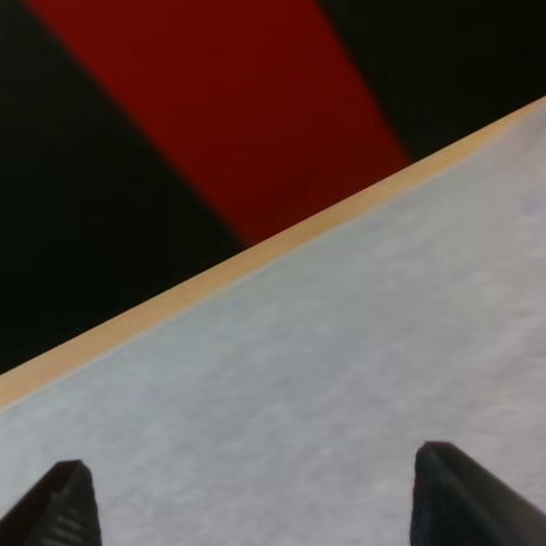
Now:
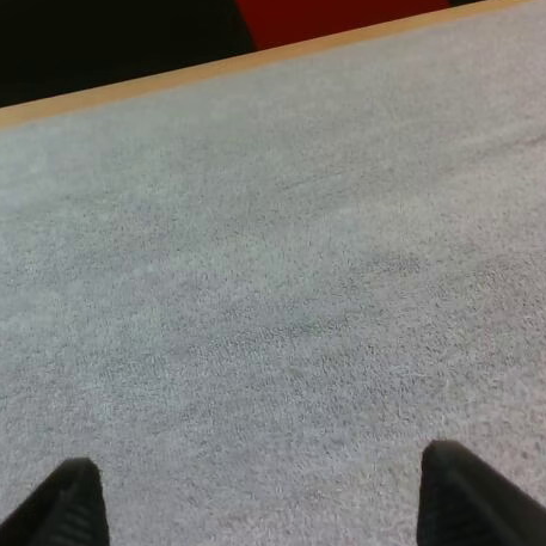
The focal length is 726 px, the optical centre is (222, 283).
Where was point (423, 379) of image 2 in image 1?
out of view
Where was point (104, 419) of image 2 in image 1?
out of view
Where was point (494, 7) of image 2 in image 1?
[449, 165]
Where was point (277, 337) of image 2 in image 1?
out of view
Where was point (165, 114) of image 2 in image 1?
[151, 368]
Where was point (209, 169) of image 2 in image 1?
[215, 442]
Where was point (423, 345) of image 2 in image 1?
out of view
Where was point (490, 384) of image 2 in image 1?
out of view
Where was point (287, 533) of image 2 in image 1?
out of view
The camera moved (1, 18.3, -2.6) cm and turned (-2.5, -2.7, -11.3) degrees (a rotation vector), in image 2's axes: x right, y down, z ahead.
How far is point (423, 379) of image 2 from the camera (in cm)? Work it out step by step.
In image 1: out of view, so can't triangulate
Estimated depth ≈ 39.8 cm
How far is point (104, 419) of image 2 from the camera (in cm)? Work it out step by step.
In image 1: out of view, so can't triangulate
Estimated depth ≈ 39.2 cm
